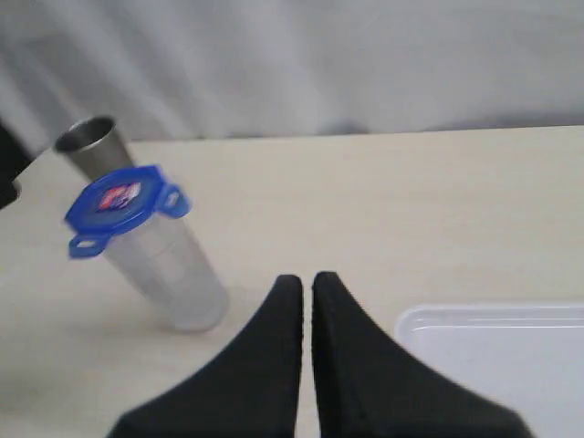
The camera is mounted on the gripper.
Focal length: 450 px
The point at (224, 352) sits 8 centimetres from the camera.
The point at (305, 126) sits 69 centimetres from the camera.
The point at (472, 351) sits 38 centimetres from the camera.
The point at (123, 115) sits 80 centimetres from the camera.
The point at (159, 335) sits 48 centimetres from the camera.
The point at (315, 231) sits 52 centimetres from the camera.
